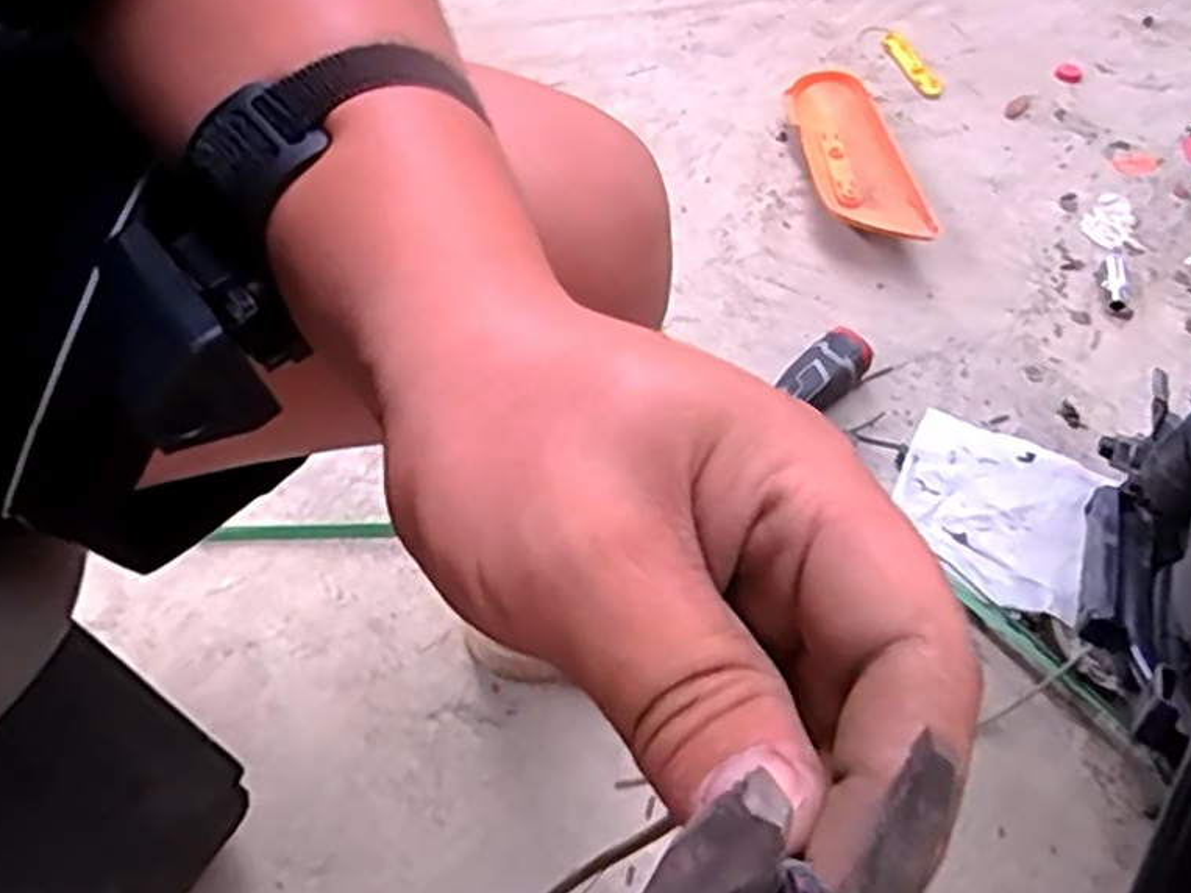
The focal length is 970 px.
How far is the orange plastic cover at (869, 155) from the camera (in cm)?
119.2
